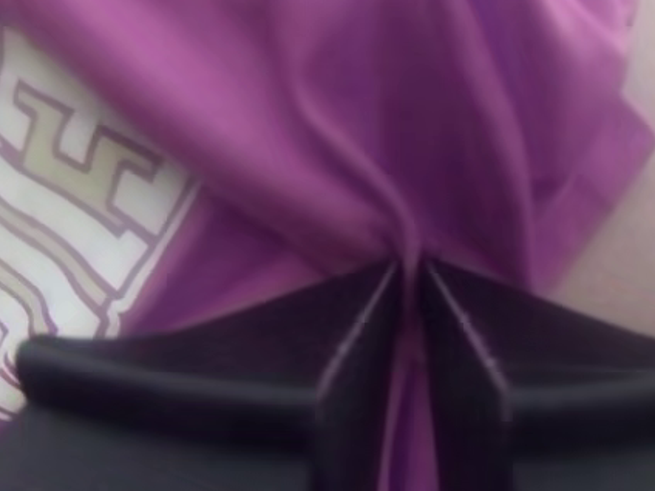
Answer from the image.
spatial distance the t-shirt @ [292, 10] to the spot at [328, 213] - 47mm
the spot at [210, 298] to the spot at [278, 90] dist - 55mm
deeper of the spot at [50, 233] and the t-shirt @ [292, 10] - the spot at [50, 233]
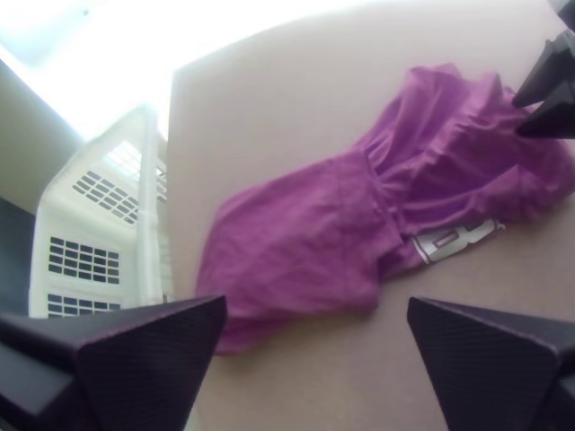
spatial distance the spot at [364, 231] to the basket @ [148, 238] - 238mm
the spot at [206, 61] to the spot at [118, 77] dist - 311mm
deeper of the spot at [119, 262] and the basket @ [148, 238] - the spot at [119, 262]
